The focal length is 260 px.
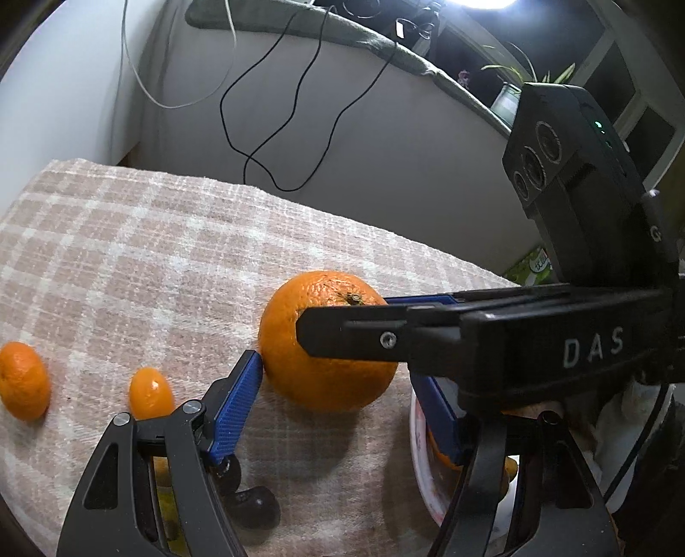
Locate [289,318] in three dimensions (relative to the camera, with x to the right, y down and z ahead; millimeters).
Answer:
(-21, 14, 110)

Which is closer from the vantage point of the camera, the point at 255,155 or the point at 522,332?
the point at 522,332

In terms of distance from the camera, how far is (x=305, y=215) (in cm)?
23.0

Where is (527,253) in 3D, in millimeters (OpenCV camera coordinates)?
(708, -116, 792)

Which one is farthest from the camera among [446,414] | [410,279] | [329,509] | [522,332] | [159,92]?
[159,92]

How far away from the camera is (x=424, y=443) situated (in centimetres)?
12.4

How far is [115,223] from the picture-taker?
0.445ft

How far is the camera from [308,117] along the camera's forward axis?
1.267ft

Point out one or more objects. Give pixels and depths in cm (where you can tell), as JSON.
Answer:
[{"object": "large orange", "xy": [324, 382], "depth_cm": 10.2}, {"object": "smaller kumquat", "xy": [151, 392], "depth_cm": 8.9}, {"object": "small mandarin", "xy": [22, 379]}]

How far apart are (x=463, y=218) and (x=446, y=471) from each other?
64.7 centimetres

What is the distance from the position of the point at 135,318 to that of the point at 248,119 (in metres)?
0.39

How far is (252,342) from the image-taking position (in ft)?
0.48

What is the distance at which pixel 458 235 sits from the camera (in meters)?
0.69

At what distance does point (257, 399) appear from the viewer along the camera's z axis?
128 millimetres

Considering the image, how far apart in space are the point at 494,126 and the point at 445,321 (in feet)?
1.90

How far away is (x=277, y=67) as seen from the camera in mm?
299

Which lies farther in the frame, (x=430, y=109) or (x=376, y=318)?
(x=430, y=109)

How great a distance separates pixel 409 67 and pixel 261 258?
0.41 meters
